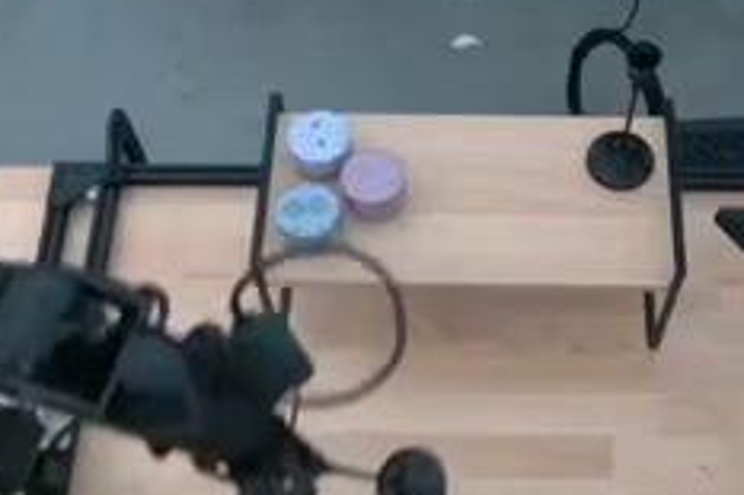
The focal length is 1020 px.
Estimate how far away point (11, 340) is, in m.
0.550
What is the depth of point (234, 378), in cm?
57.4
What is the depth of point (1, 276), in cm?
57.2
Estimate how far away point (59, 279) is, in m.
0.569
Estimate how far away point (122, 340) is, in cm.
58.3
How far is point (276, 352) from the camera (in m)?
0.663
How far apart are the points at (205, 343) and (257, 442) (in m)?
0.142
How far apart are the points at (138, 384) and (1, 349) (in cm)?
7.4
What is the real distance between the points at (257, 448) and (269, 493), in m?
0.056
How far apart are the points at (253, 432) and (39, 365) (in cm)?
17.1
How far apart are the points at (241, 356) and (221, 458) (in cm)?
13.2
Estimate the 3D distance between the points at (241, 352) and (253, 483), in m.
0.117
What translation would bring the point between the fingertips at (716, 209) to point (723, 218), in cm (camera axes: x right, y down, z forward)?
0.4, 0.8, -0.4
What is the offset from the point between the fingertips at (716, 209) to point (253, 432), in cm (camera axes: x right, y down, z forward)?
-34.9, 16.8, -13.8
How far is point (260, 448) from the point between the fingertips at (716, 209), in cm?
41.2
